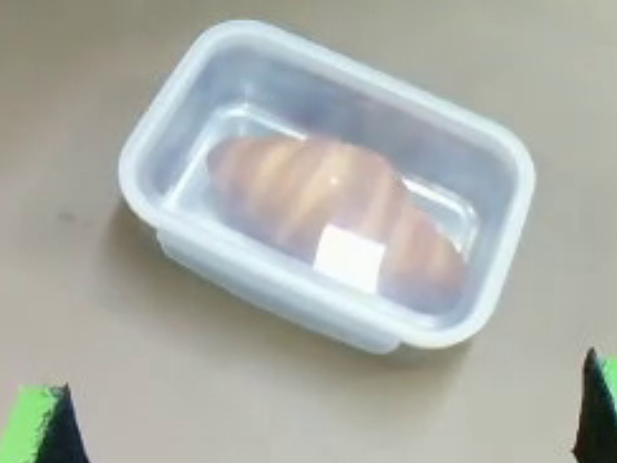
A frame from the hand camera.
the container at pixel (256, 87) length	19.7 centimetres
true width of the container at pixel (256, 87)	13.6 centimetres
